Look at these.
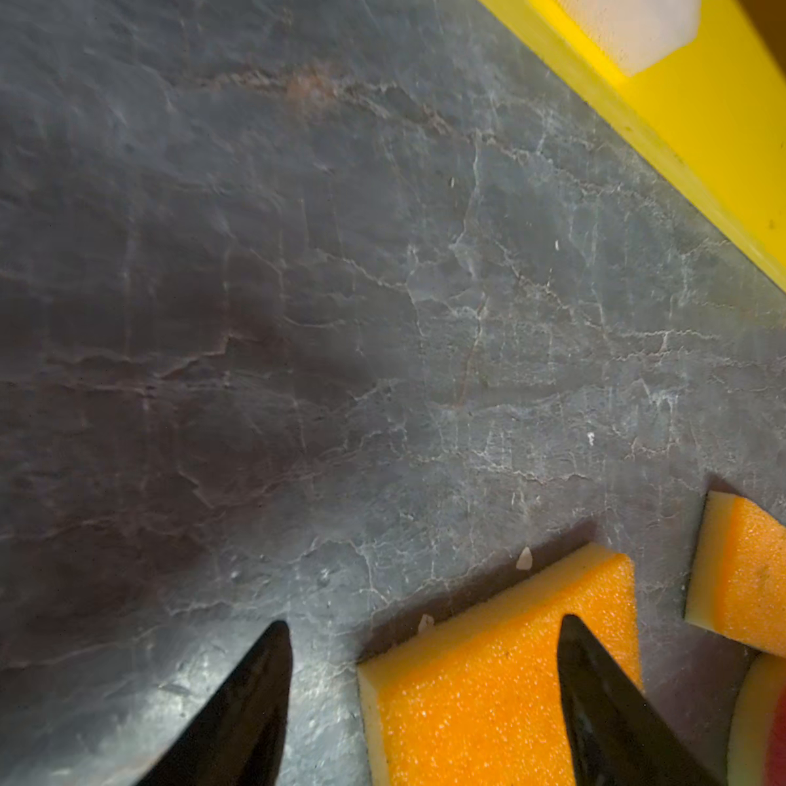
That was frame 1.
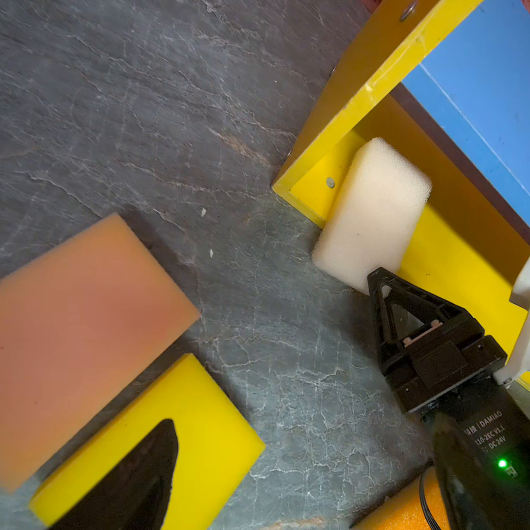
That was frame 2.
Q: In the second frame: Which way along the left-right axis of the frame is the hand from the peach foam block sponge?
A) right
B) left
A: A
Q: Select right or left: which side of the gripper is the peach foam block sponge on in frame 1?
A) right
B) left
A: A
